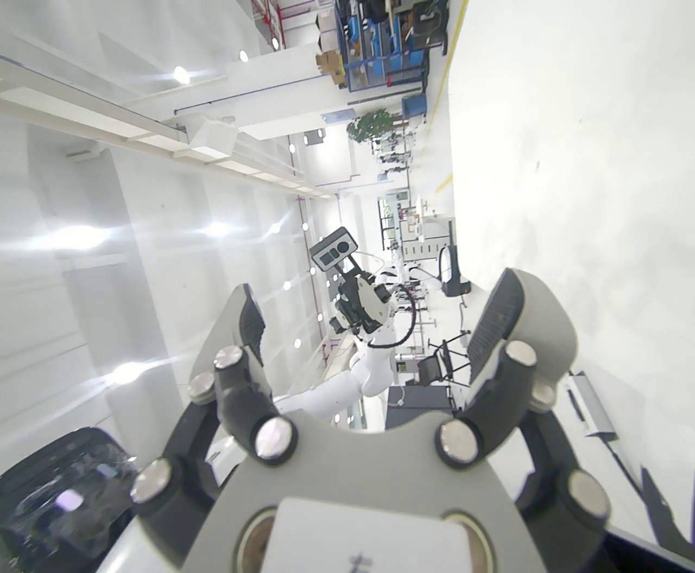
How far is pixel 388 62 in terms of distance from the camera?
155.35 inches

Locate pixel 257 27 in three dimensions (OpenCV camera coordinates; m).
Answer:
(-2.576, -5.586, 5.625)

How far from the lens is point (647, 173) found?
166mm

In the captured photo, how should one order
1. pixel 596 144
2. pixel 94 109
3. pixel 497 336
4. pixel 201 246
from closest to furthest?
pixel 497 336, pixel 596 144, pixel 94 109, pixel 201 246

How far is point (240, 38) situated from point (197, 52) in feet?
3.53

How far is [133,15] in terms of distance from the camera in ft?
13.35

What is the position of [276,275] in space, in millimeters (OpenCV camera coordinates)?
(-2619, 223, 6854)

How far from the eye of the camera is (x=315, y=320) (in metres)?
7.85

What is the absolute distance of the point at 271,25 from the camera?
5.50 meters

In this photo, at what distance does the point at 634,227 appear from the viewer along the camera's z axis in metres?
0.18

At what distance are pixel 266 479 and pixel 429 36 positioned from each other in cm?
441.8

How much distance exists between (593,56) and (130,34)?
6850mm

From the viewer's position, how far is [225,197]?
19.195ft

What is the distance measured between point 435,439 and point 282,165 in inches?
310.22

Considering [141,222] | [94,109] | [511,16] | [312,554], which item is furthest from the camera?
[141,222]

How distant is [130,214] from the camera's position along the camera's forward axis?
13.959ft

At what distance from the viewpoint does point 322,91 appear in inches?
173.22

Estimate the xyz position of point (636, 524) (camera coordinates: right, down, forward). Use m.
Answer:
(1.088, 1.042, 0.959)

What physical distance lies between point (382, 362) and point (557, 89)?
594mm

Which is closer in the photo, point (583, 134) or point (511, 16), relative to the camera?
point (583, 134)

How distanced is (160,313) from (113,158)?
2782 millimetres

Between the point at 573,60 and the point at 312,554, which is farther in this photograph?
the point at 573,60

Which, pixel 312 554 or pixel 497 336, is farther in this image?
pixel 497 336
